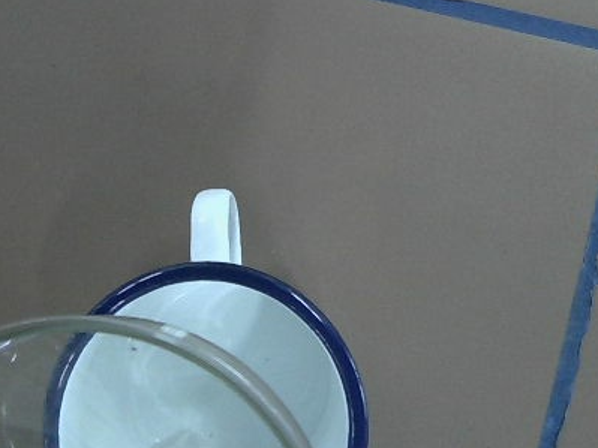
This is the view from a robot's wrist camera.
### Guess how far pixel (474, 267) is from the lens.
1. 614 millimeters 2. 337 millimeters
2

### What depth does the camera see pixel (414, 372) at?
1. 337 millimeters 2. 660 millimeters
1

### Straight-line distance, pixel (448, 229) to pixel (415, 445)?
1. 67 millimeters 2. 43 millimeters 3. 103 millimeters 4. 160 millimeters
3

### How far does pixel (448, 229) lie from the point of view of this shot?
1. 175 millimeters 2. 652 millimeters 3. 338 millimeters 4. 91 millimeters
3

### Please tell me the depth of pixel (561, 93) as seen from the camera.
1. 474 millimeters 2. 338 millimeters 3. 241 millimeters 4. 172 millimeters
2

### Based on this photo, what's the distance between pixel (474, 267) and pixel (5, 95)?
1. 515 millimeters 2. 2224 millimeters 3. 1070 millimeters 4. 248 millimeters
4

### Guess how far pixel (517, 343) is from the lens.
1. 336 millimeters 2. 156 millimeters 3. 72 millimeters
1

